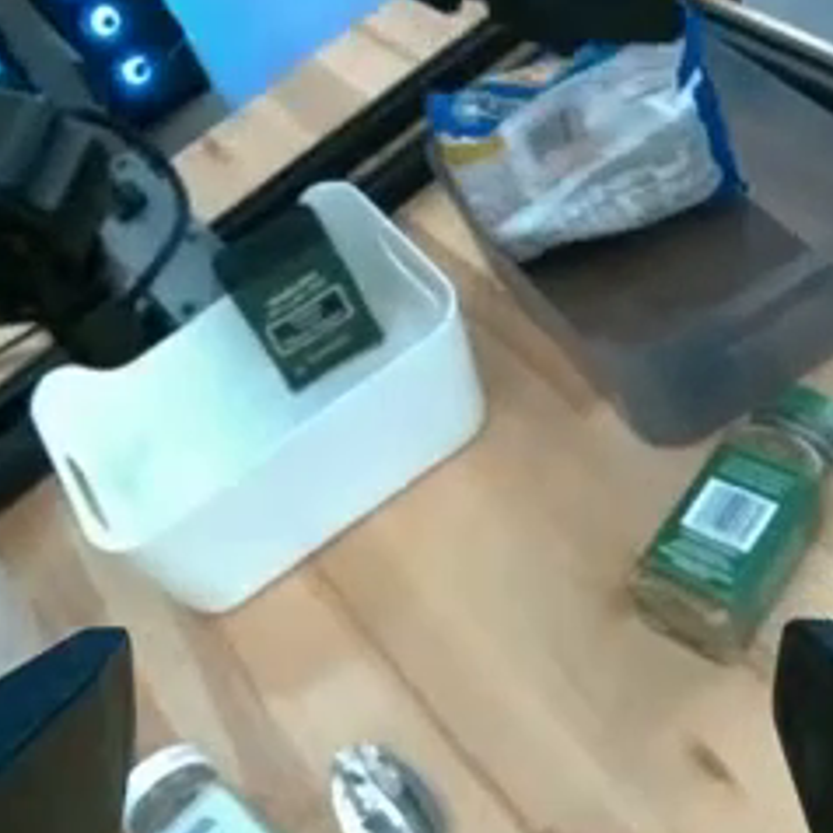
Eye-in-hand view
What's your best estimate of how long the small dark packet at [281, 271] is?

8.1 cm

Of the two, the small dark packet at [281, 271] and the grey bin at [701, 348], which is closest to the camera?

the grey bin

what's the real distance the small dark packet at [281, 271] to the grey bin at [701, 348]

20.9 cm

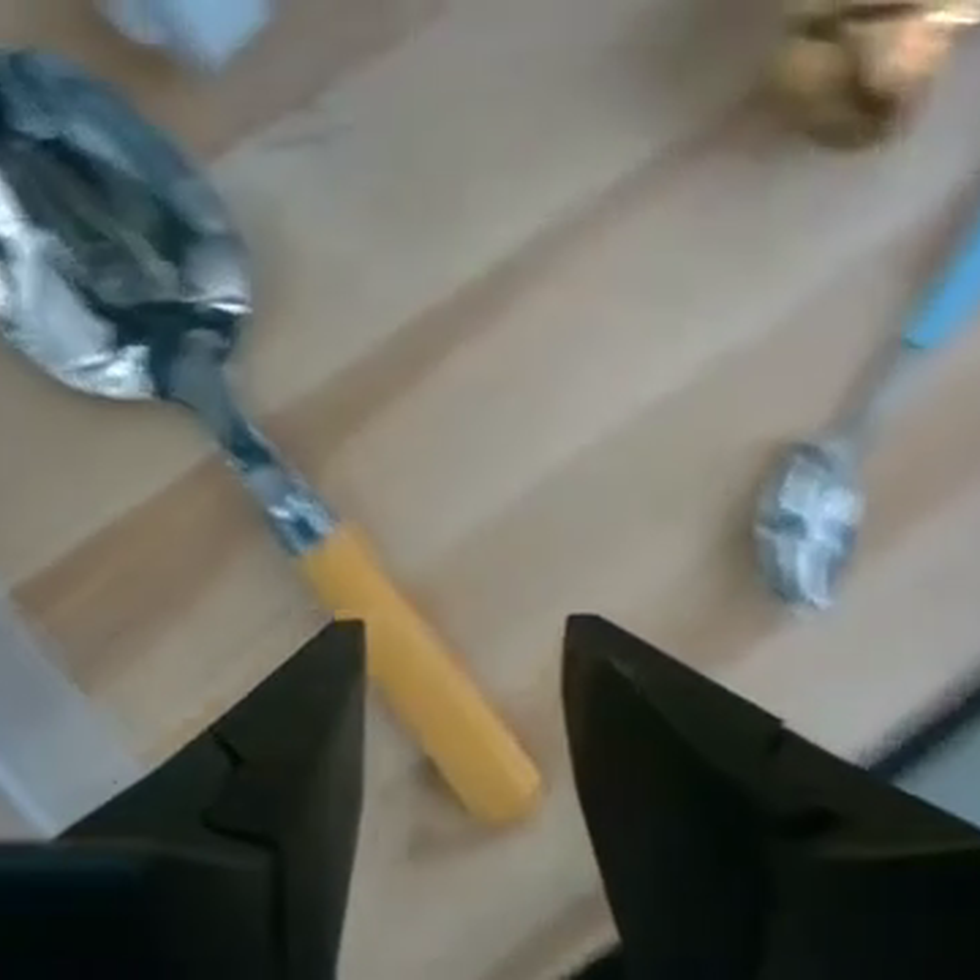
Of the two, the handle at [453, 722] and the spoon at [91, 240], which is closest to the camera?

the spoon

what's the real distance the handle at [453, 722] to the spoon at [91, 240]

12.6 cm

